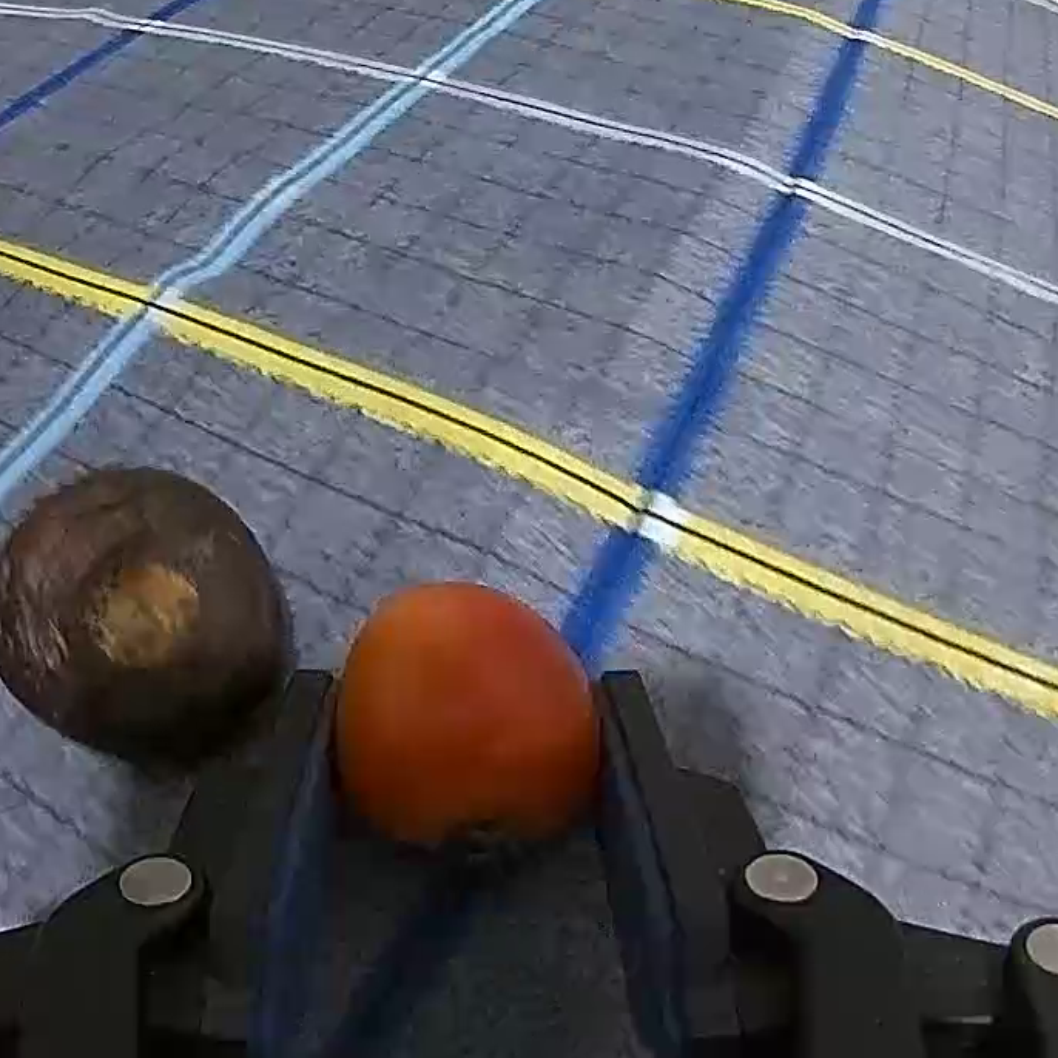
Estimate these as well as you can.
If the image is rotated 180 degrees, which side of the dark brown fruit at (133, 609) does the orange-red tomato at (469, 714) end up on: left or right? -> left
With a barrier placed midway between the dark brown fruit at (133, 609) and the orange-red tomato at (469, 714), which side of it in the image, right or left, would the arm reach to grab the dark brown fruit at (133, 609)? -> left
